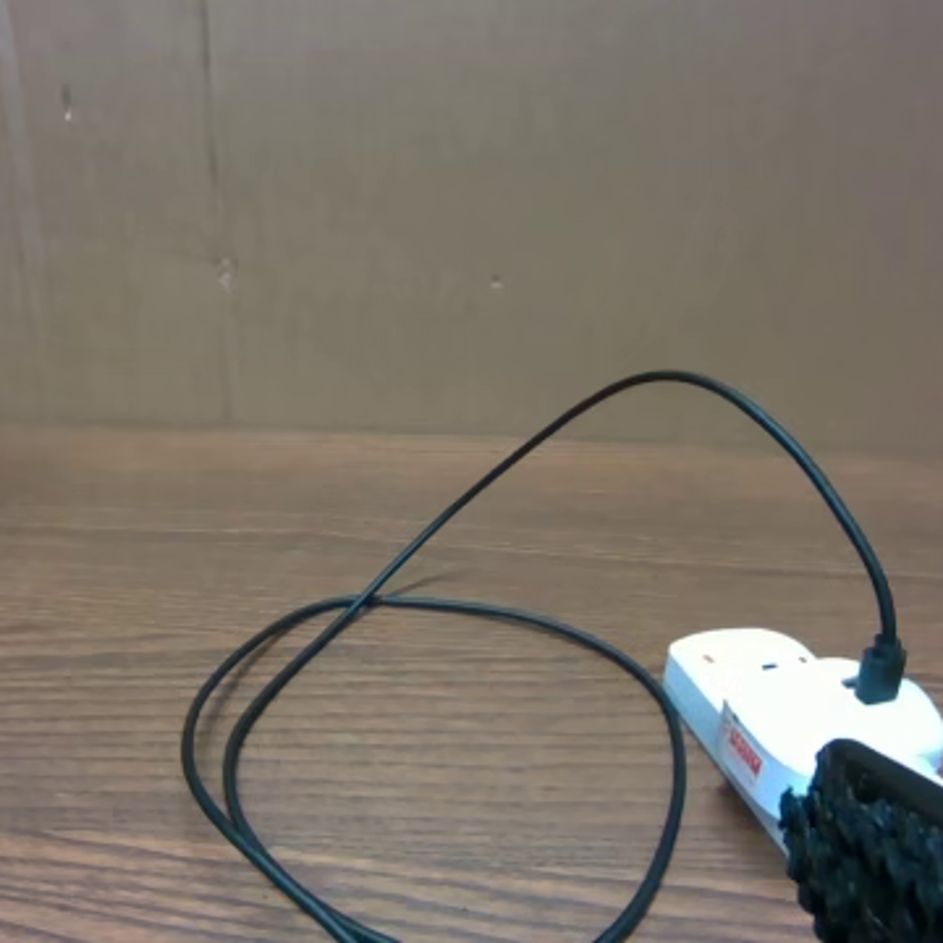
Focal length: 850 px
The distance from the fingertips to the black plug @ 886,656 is 9.7 in.
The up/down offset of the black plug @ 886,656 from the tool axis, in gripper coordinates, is 4.0 in down.
